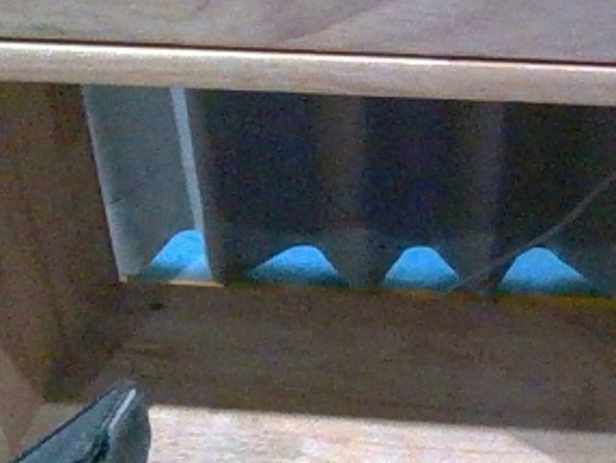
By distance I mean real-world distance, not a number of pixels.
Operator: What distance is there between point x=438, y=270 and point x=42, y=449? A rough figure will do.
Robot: ~80 centimeters.
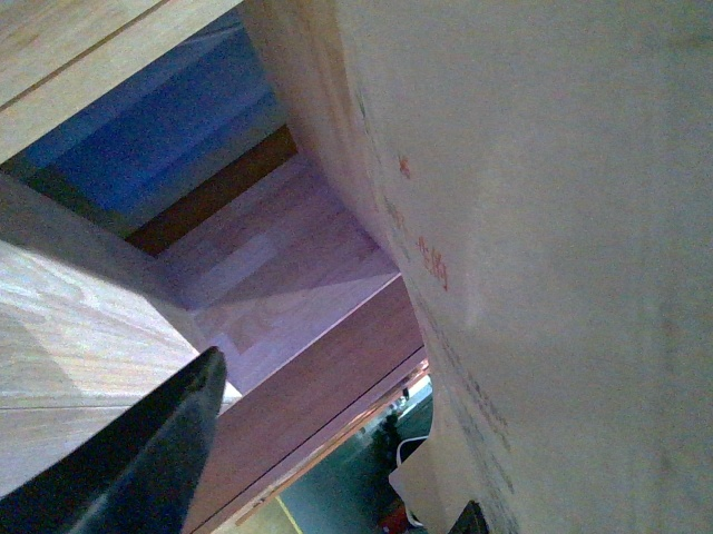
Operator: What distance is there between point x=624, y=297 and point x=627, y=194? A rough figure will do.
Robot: ~2 centimeters.
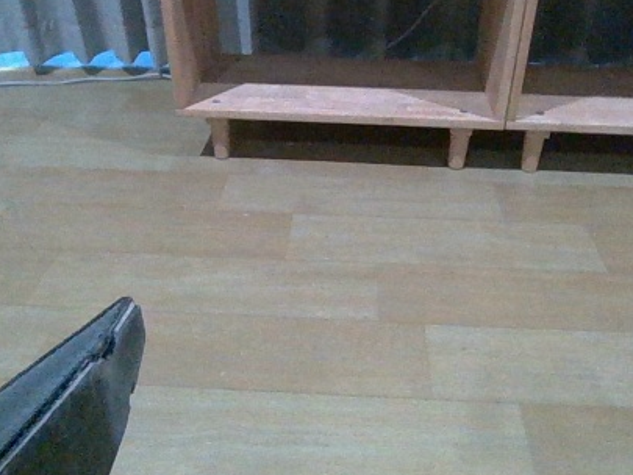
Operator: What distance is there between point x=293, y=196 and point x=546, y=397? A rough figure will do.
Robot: ~55 centimeters.
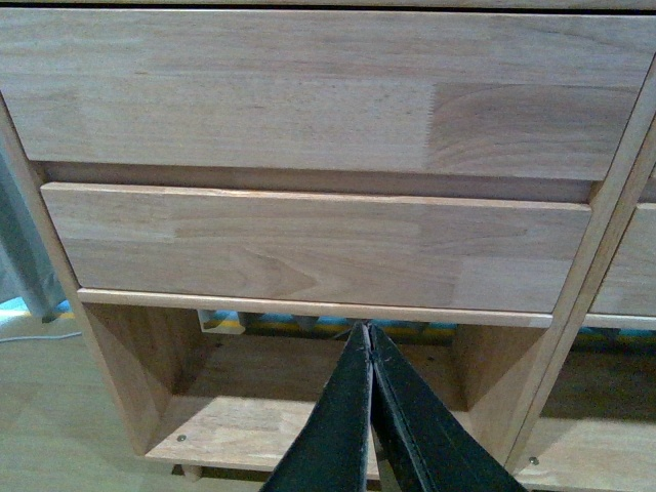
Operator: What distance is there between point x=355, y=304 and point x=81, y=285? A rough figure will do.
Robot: ~32 centimeters.
